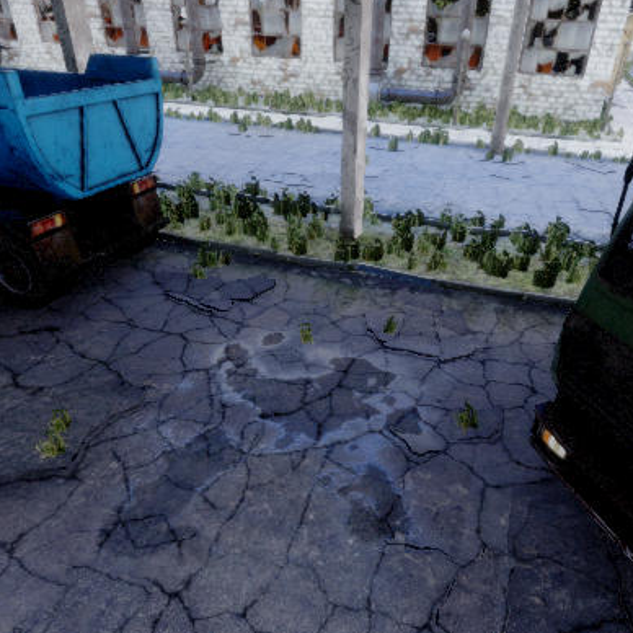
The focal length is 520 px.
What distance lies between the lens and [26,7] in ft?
106

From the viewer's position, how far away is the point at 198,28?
27987mm

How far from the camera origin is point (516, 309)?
8384mm

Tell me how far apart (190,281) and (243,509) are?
5110 millimetres

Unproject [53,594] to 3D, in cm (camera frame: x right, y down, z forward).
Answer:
(-211, 226, 419)

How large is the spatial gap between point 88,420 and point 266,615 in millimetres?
3172

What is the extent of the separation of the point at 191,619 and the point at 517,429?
3938 mm

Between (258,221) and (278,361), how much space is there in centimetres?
473

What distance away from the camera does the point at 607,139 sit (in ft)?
65.8

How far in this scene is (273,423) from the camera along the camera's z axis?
5987 mm

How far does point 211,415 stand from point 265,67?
26.6 m

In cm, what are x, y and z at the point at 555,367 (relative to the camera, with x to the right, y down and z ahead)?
(185, 41, 389)

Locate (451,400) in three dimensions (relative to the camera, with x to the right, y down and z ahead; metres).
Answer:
(1.69, 1.06, 6.31)

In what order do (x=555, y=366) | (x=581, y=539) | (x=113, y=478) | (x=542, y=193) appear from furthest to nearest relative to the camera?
(x=542, y=193), (x=113, y=478), (x=581, y=539), (x=555, y=366)

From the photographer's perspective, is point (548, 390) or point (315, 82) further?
point (315, 82)

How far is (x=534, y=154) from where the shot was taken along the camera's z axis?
18284mm

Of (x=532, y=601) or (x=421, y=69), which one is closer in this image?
(x=532, y=601)

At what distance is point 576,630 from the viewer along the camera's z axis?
12.2ft

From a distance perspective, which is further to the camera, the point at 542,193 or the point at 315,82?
the point at 315,82

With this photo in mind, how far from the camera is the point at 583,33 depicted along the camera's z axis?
121 ft

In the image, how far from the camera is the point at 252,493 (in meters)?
5.07

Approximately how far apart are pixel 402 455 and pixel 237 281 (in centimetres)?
479

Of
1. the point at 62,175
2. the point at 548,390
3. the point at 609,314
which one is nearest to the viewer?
the point at 609,314
